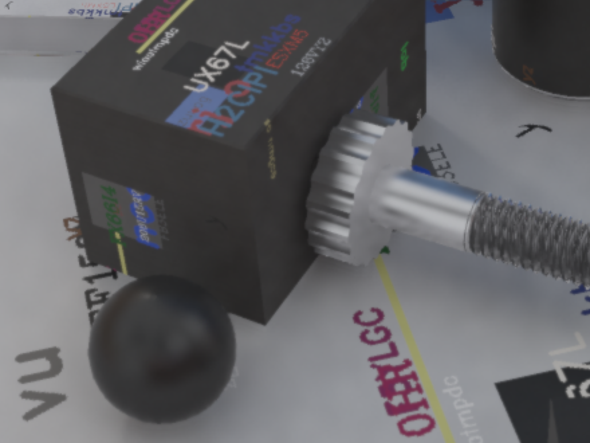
[INFO] lens-to-bolt at pixel 398,198 distance (centimetres): 47.1
[INFO] depth of the box at pixel 240,98 (centimetres): 44.4
[INFO] camera-to-ball at pixel 161,349 distance (centimetres): 42.3
[INFO] the point at 224,126/the point at 533,175 farther from lens: point at 533,175
[INFO] the point at 51,6 z distance from camera (centimetres): 58.0
[INFO] depth at the point at 396,227 (centimetres): 47.6
